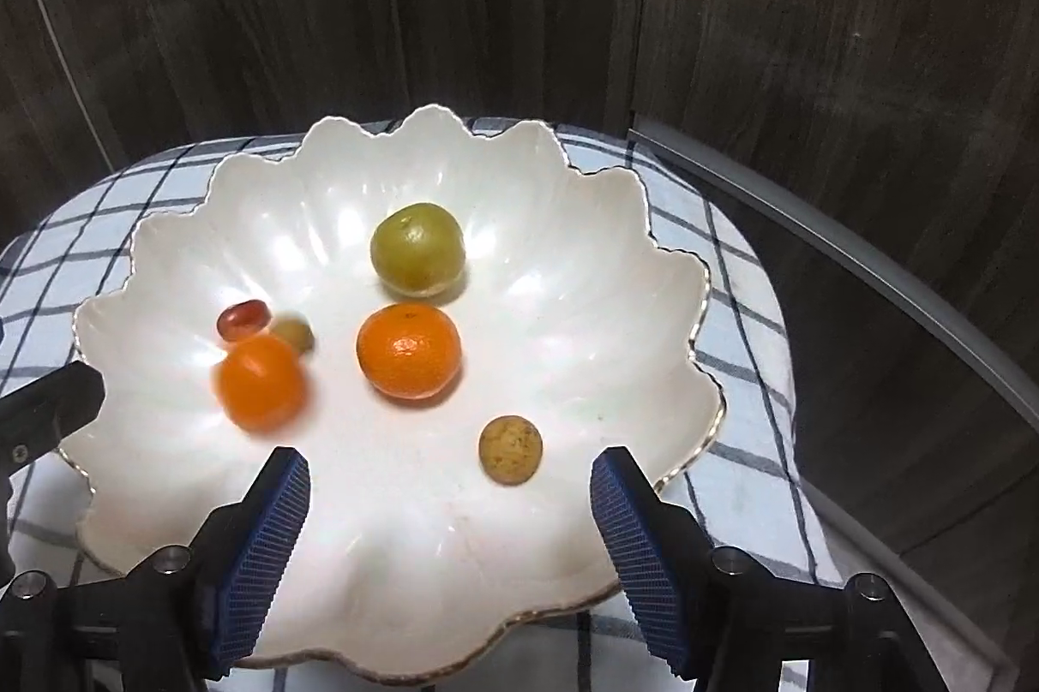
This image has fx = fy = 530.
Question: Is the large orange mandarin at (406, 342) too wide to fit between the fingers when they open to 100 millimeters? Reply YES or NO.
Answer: NO

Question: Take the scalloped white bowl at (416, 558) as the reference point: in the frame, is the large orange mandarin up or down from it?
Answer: up

